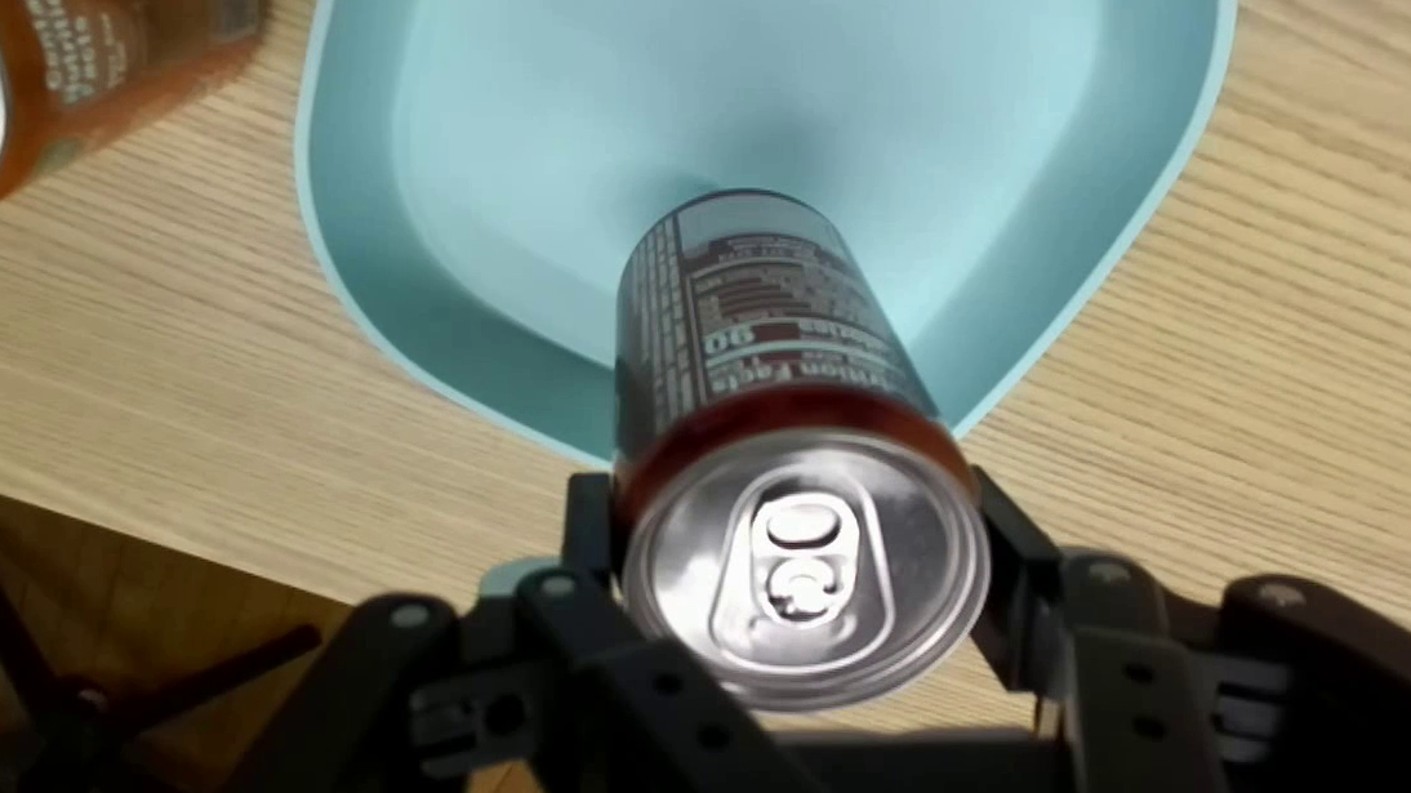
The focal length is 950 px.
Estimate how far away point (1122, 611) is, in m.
0.12
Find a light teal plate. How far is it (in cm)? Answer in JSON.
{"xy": [970, 105], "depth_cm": 22.6}
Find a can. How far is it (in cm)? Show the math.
Position in the image: (797, 488)
Endpoints: (627, 535), (917, 377)
Apparent size = √((917 − 627)² + (535 − 377)²) = 330 px
Real size ≈ 5.1 cm
Distance from the camera = focal length × real size / apparent size = 950 × 5.1 / 330 = 14.7 cm
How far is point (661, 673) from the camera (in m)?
0.10
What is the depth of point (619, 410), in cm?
16.6
